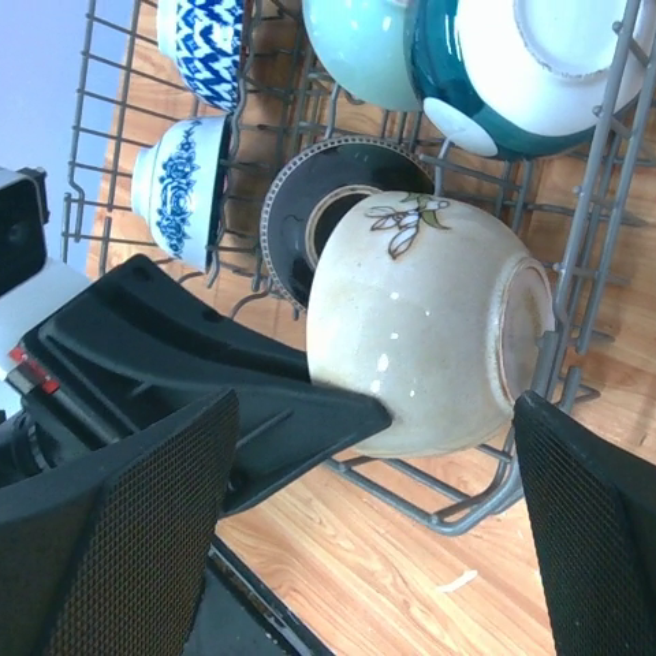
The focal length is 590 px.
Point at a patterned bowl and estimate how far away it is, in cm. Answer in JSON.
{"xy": [179, 176], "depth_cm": 38.6}
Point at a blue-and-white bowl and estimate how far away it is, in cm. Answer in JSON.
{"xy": [192, 53], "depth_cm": 38.7}
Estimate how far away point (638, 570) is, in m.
0.07
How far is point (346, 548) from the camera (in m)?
0.41
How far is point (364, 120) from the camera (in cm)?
40.8
